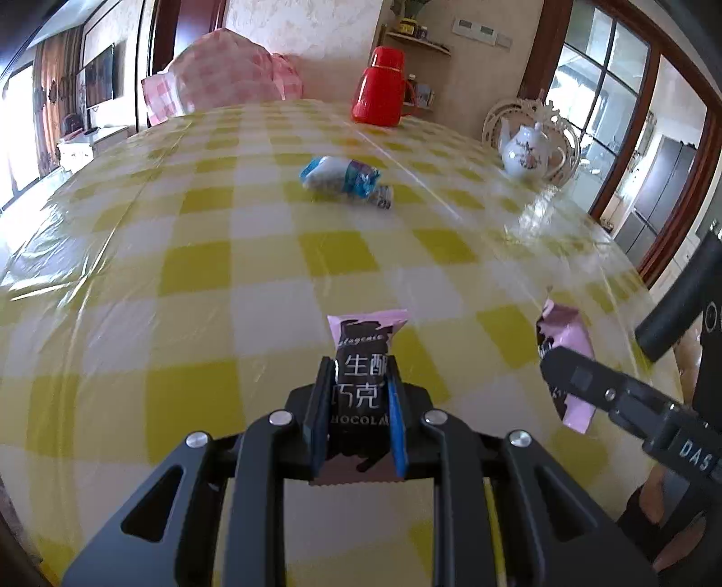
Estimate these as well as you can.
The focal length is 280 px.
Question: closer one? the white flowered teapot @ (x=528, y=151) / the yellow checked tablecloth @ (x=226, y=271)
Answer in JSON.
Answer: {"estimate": "yellow checked tablecloth"}

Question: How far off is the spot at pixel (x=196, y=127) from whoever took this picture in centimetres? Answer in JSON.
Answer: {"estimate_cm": 46.9}

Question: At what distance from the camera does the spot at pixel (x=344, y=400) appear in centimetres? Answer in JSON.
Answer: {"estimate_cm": 9.8}

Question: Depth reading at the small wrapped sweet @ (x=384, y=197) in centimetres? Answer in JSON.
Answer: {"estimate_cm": 29.2}

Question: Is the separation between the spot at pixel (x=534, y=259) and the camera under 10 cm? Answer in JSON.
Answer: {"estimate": false}

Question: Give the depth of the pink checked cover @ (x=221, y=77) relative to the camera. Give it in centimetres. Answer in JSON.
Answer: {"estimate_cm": 80.3}

